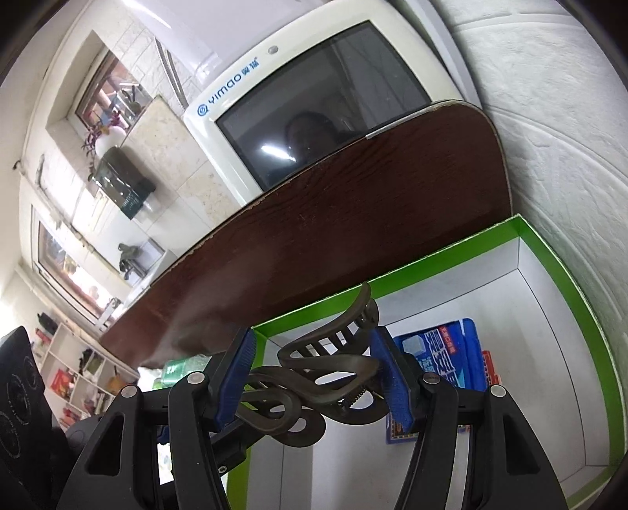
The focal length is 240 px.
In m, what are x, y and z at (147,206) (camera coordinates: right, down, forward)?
(-0.564, -0.209, 0.665)

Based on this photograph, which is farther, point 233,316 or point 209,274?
point 233,316

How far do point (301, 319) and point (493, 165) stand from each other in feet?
0.690

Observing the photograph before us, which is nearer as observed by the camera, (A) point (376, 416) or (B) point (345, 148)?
(A) point (376, 416)

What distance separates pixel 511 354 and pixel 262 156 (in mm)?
262

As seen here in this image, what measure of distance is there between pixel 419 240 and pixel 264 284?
13.7 centimetres

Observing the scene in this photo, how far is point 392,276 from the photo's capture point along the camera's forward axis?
183 millimetres

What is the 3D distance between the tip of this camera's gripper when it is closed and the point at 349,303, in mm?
83

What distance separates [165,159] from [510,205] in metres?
0.854

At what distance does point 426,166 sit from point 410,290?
104 mm

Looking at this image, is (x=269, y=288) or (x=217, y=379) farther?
(x=269, y=288)

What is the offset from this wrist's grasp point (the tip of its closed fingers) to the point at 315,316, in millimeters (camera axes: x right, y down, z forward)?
(2, 8, 92)

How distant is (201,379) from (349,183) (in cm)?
13.6

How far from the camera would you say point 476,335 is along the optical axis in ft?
0.356

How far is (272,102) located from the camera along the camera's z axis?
15.7 cm

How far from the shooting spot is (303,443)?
0.098m

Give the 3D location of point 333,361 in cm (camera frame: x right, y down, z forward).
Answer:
(0.9, 4.2, 10.3)

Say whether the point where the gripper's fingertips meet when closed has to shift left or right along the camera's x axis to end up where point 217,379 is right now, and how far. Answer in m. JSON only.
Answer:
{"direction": "left", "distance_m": 0.035}

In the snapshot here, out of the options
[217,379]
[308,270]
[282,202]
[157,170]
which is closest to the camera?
[217,379]

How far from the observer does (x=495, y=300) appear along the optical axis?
6.70 inches

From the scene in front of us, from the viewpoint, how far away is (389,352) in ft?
0.301

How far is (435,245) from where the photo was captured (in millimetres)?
172

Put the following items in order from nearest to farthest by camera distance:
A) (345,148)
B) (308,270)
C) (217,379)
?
(217,379) → (345,148) → (308,270)

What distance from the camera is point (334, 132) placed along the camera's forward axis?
16.4cm

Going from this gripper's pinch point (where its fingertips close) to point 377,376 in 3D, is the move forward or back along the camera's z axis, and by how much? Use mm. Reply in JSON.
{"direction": "back", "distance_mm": 34}

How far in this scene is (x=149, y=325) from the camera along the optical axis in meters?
0.299

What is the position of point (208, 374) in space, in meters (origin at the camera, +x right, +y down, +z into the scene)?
(-0.039, 0.040, 0.078)
